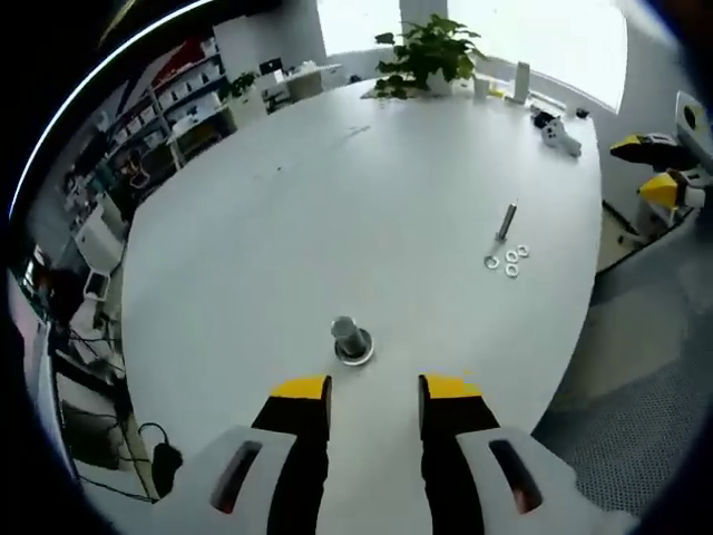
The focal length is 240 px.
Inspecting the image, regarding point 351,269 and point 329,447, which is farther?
point 351,269

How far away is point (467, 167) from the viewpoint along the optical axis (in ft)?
1.260

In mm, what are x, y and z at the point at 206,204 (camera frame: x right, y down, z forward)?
(-380, -156, 429)

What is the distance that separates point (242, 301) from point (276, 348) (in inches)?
3.44

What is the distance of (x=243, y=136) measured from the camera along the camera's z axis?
0.681 m

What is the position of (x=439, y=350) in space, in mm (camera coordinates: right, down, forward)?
(66, 76, 215)

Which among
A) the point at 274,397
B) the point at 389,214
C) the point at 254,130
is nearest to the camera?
the point at 274,397

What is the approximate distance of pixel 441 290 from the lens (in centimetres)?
25.2

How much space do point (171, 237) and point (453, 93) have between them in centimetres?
111.8

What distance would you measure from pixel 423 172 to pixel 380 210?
4.96 inches

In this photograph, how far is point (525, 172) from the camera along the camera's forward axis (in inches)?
14.66

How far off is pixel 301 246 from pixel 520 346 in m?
0.296

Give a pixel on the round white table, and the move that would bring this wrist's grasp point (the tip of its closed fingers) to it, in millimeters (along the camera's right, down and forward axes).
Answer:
(367, 167), offset (-7, -243, 282)

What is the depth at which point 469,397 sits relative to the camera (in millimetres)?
75

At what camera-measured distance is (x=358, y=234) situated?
1.020 ft

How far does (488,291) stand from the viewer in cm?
24.4

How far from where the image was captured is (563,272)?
0.795 ft

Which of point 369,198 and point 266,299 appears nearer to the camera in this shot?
point 266,299
